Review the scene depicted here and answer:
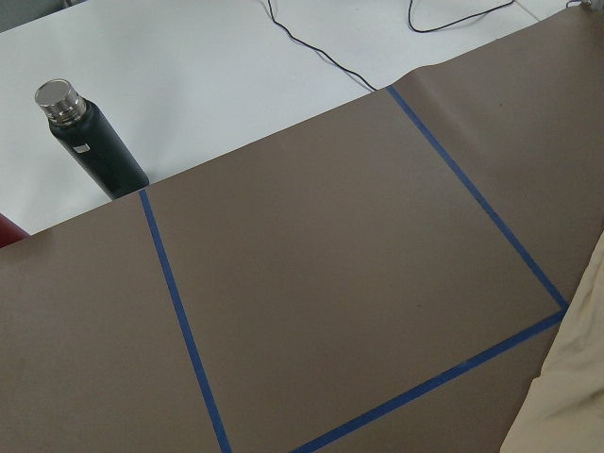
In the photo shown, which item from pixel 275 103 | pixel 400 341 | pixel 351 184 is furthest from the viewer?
pixel 275 103

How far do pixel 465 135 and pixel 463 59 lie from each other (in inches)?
5.94

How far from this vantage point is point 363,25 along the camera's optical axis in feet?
2.96

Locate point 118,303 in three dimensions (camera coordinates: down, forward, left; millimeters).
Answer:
(92, 545, 228)

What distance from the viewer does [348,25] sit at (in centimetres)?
90.9

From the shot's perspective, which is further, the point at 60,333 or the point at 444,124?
the point at 444,124

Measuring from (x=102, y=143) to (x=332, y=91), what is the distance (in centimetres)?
42.0

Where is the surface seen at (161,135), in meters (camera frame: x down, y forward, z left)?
(-0.174, 0.815, 0.261)

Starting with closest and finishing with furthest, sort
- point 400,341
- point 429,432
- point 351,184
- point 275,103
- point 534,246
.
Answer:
point 429,432, point 400,341, point 534,246, point 351,184, point 275,103

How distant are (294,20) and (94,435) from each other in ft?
2.75

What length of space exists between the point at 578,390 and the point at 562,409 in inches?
1.05

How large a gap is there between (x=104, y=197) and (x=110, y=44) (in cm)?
40.5

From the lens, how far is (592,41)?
676 mm

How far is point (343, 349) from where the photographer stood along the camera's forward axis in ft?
1.61

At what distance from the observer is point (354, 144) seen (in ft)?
2.06

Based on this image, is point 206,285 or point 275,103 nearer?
point 206,285

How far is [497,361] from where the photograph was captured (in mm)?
470

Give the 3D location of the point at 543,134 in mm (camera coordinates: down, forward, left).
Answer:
(-130, 603, -331)

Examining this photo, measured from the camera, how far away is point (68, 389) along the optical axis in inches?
19.68

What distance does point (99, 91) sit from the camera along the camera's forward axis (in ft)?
2.91

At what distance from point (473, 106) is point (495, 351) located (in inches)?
13.95

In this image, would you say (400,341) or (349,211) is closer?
(400,341)

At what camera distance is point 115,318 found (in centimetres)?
53.6
